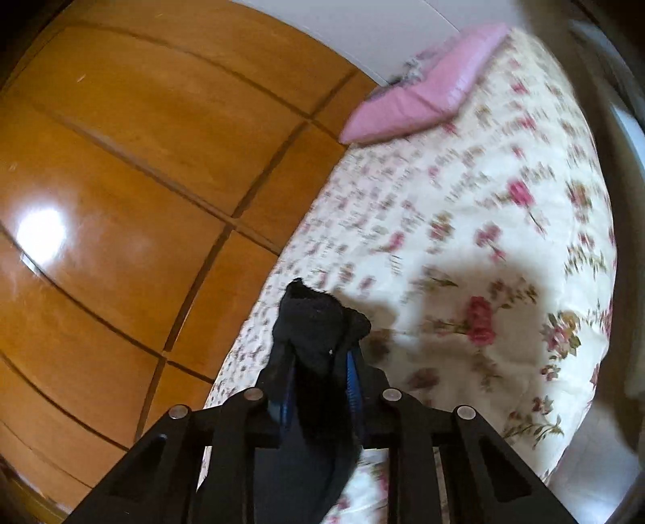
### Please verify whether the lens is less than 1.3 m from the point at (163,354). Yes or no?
yes

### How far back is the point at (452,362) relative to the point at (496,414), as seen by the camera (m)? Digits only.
0.034

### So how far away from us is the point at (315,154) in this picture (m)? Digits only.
0.610

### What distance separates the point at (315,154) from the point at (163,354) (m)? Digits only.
0.650

